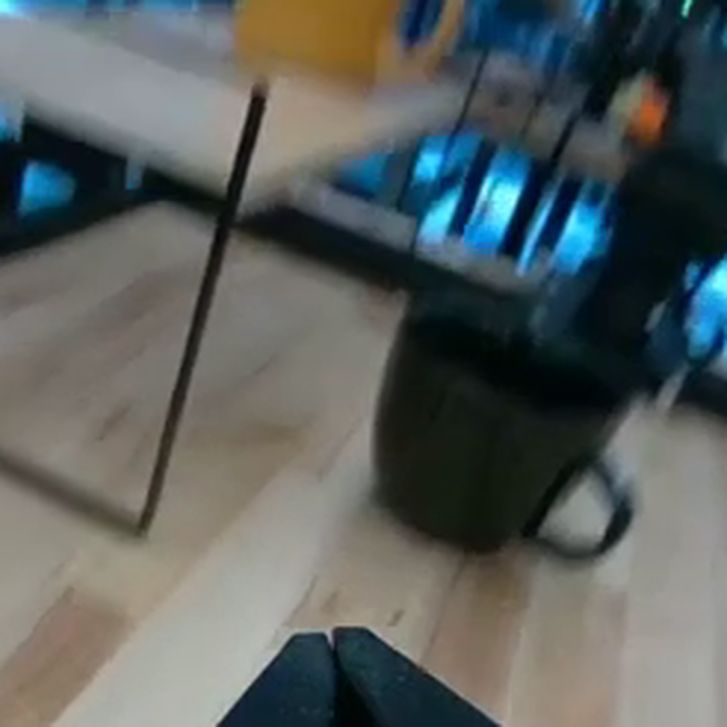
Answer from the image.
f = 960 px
> Which one is deeper in the image, the handle @ (x=571, y=551) or the black mug @ (x=500, y=406)?
the handle
> Check whether the width of the black mug @ (x=500, y=406) is under 5.1 centimetres.
nope
> Checking: how far is the yellow mug @ (x=317, y=13) from my camera right now? Roughly is fine. Write numbers in words.
fifty-five centimetres
